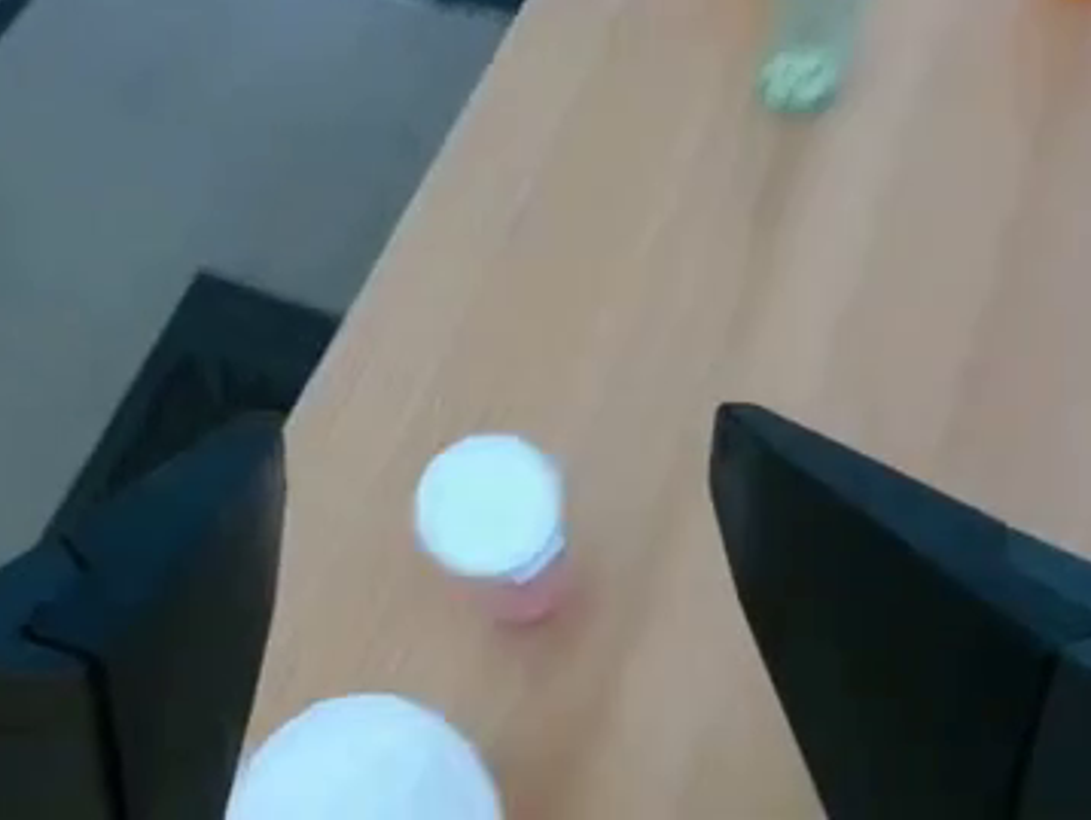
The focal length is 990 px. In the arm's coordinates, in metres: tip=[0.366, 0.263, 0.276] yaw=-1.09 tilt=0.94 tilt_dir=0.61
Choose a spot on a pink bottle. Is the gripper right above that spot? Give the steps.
Pink bottle: pixel (489, 522)
Where the gripper would land: (565, 687)
Offset right in the picture ≈ -0.009 m
Offset up in the picture ≈ 0.017 m
Picture right, in the arm's axes = (cos(yaw), sin(yaw)) = (cos(-1.09), sin(-1.09)) = (0.462, -0.887)
Picture up, in the arm's axes = (-sin(yaw), cos(yaw)) = (0.887, 0.462)
Move = offset right · picture right + offset up · picture up = -0.009 · (0.462, -0.887) + 0.017 · (0.887, 0.462) = (0.011, 0.016) m
New position = tip + move = (0.366, 0.263) + (0.011, 0.016) = (0.377, 0.279) m
Length of the move = √(0.011² + 0.016²) = 0.019 m
Lined up (within 0.02 m)? 0.019 < 0.02, so yes
